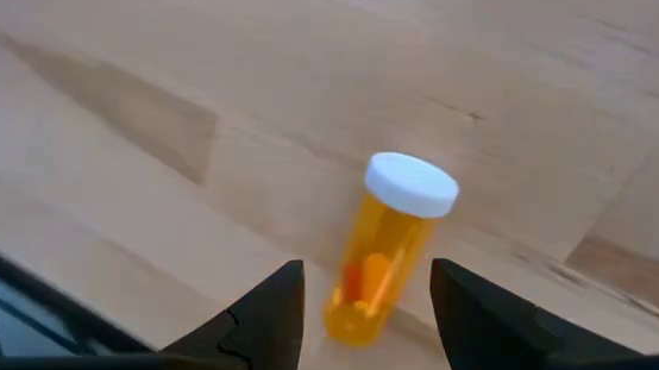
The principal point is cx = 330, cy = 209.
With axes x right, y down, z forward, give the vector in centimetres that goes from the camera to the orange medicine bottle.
(1.5, 1.4, 12.5)
